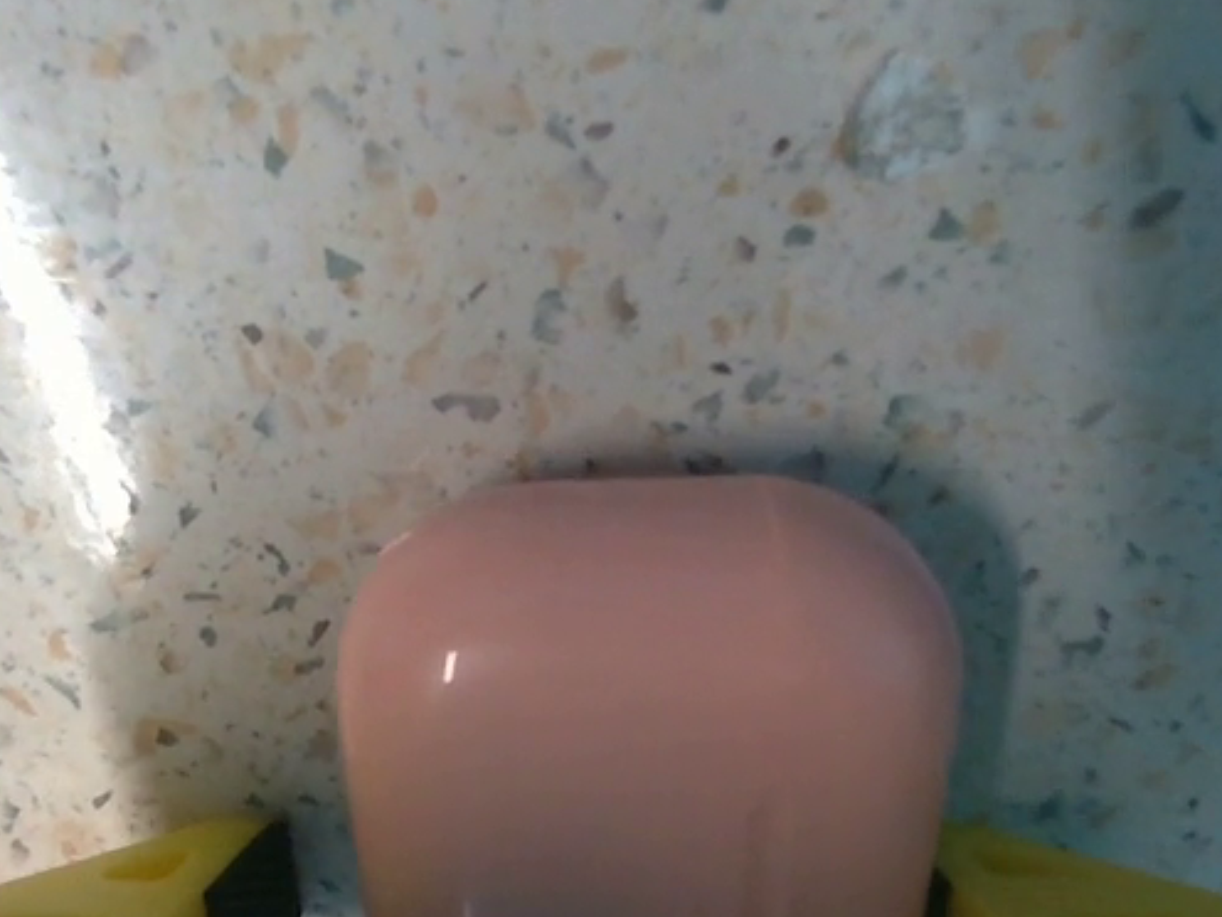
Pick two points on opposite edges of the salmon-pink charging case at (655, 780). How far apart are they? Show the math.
Physical size: about 4.2 cm
Edges: (348, 780), (944, 780)
Size in the image = 944 - 348 = 596 px
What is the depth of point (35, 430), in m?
0.076
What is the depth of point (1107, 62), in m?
0.065
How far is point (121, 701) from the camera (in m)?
0.085
